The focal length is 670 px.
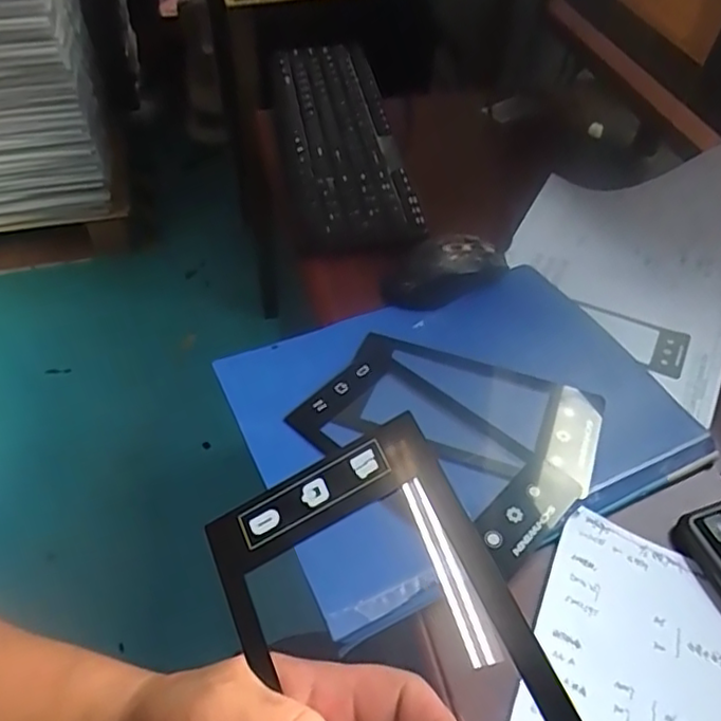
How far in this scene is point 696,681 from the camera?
40.1 centimetres

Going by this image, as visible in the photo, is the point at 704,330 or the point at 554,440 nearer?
the point at 554,440

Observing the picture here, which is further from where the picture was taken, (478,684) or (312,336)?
(312,336)

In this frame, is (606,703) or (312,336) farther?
(312,336)

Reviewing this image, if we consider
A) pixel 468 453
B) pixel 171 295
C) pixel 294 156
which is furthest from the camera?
pixel 171 295

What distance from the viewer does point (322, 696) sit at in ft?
0.81

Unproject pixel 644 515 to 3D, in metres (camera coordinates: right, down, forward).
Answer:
(0.203, 0.111, 0.477)

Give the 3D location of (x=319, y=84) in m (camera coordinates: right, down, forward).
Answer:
(-0.048, -0.327, 0.791)

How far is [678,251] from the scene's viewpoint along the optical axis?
62.6cm

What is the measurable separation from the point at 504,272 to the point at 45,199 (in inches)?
44.70

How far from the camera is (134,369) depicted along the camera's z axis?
153.6cm

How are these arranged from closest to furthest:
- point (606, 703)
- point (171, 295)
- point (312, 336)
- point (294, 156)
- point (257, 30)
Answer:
1. point (606, 703)
2. point (312, 336)
3. point (294, 156)
4. point (257, 30)
5. point (171, 295)

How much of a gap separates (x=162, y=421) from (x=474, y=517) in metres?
1.30

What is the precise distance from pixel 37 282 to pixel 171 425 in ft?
1.45

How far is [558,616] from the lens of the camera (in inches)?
16.49

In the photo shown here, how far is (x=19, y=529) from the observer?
5.409 feet

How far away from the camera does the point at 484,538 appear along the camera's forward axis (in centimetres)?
43.6

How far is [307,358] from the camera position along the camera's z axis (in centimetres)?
54.5

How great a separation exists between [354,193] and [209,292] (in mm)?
868

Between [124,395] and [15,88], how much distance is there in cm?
68.5

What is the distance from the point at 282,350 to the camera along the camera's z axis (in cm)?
54.9

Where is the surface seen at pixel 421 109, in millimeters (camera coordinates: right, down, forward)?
(74, -308, 819)

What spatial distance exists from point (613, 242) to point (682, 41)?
19.1cm
